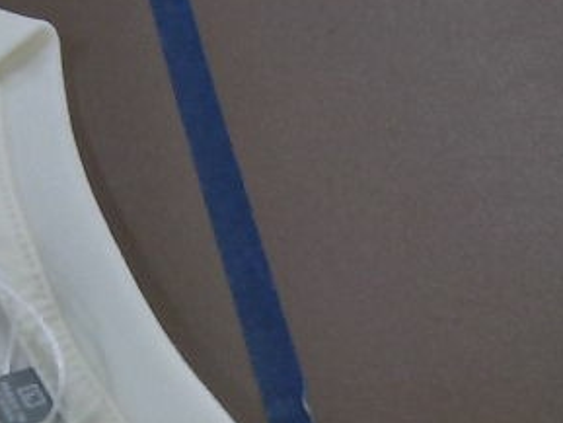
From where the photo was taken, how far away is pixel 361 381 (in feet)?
0.632

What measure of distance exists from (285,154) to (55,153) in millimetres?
55

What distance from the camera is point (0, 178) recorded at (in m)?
0.220

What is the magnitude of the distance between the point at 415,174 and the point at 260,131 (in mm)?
40

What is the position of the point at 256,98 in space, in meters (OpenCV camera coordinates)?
(-0.006, -0.028, 0.228)

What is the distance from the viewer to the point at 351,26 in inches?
9.21

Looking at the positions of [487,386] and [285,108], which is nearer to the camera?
[487,386]

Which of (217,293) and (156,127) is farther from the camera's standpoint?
(156,127)

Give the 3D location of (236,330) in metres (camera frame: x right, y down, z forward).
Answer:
(-0.010, 0.027, 0.202)

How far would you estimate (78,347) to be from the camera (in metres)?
0.200

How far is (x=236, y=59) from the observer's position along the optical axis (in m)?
0.235

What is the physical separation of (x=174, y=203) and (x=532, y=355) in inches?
3.57

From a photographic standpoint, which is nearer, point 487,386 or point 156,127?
point 487,386

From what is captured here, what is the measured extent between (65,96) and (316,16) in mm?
67

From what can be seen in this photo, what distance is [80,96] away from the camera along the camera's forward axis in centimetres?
23.6

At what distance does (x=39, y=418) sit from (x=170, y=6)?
0.112m

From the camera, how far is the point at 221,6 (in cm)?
24.2

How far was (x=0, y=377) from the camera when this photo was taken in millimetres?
200

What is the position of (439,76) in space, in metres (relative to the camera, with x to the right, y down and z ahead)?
(0.039, -0.033, 0.224)

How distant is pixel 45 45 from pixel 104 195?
45 millimetres

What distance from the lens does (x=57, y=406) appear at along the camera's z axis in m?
0.195
